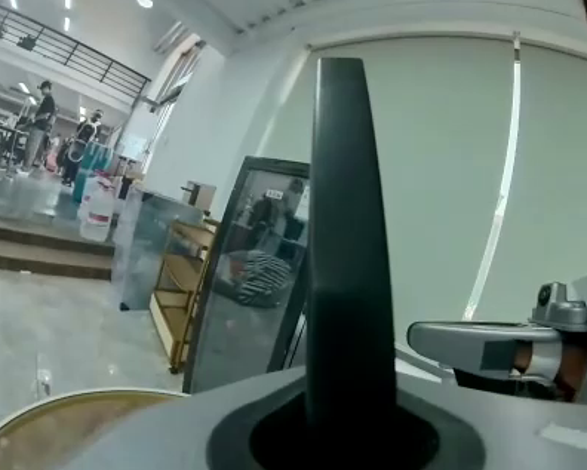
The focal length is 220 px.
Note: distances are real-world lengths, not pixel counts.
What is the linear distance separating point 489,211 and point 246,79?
225.1 cm

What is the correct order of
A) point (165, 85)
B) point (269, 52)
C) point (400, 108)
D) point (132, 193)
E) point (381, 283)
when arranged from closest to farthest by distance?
1. point (381, 283)
2. point (400, 108)
3. point (132, 193)
4. point (269, 52)
5. point (165, 85)

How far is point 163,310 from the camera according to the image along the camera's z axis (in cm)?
126.9

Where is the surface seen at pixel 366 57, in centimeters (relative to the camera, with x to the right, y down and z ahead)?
(50.5, -139.5, 143.9)

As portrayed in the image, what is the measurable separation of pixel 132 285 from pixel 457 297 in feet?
6.27

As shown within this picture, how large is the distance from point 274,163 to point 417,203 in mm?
786

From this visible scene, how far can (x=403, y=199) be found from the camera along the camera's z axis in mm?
1084

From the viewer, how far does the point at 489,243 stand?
78.6 cm

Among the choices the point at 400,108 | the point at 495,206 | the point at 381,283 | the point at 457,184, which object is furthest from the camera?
the point at 400,108

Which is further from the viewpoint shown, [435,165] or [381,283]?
[435,165]

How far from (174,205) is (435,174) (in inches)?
62.64

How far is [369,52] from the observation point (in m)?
1.43

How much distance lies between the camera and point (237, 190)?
2.350 feet

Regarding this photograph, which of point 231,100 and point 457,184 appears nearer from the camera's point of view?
point 457,184

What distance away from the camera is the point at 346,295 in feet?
0.20

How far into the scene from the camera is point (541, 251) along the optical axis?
2.065ft

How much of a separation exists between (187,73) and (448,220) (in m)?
5.61

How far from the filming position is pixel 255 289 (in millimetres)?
608

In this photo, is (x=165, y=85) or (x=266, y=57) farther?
(x=165, y=85)

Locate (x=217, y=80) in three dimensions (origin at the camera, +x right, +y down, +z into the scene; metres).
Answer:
(-0.935, -1.792, 2.370)

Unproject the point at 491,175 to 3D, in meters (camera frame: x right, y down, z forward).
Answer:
(0.950, -0.320, 0.828)

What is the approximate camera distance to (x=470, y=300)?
792 mm

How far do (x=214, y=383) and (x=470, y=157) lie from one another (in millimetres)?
1496
